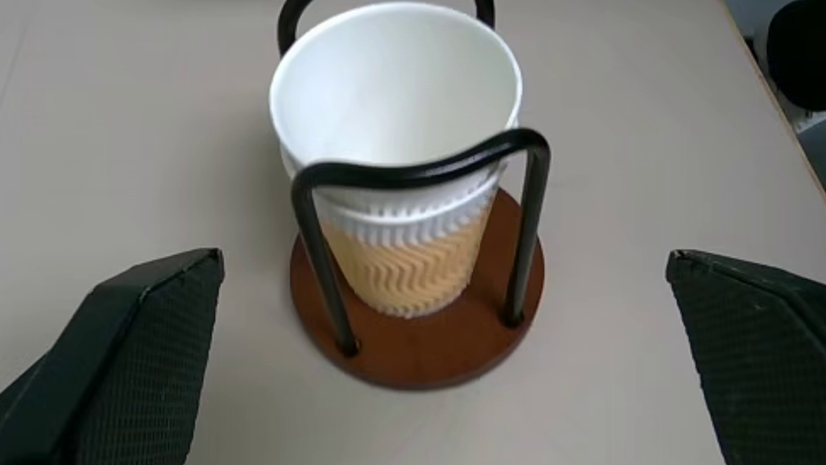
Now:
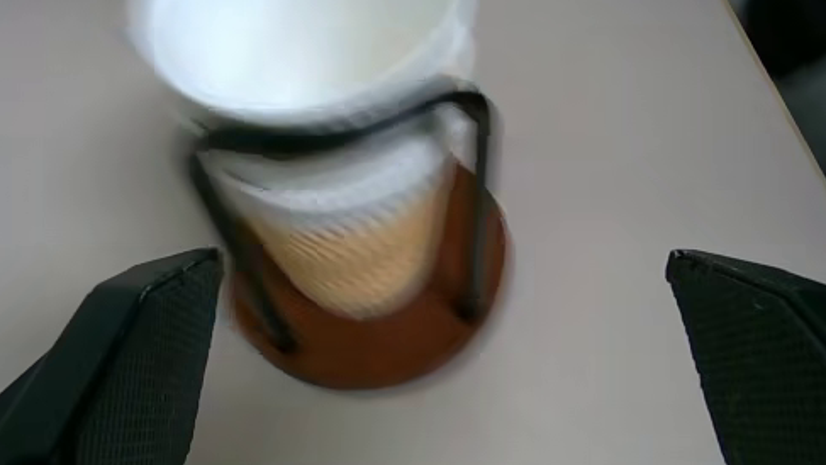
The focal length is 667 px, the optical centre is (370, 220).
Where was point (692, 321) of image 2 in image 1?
on the gripper
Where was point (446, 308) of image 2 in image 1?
[493, 317]
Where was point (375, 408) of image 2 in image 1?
[423, 407]
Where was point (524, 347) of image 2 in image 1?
[561, 356]
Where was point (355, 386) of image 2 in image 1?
[406, 385]
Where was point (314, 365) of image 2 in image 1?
[369, 365]
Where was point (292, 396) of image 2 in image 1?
[347, 393]
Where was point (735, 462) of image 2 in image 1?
on the gripper
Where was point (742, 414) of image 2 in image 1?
on the gripper
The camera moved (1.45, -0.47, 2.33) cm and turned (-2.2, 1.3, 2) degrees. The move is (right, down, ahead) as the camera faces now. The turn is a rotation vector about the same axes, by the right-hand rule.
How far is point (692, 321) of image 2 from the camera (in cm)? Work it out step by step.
Same point in image 1: it moves with the camera, so can't triangulate
Depth by eye ~ 9.7 cm
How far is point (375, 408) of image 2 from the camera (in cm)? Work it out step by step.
Same point in image 1: (423, 407)
Lens distortion: small
With the camera's turn undone = (423, 407) rotated by (2.2, -1.3, -2) degrees = (413, 378)
Parallax in x = 413 - 375 = 38 px
Pixels from centre = 413 - 370 = 43 px
Depth = (focal length * move right - pixels from centre * move ahead) / parallax = (667 * 1.45 - 43 * 2.33) / 38 = (967.15 - 100.19) / 38 = 866.96 / 38 = 22.8 cm
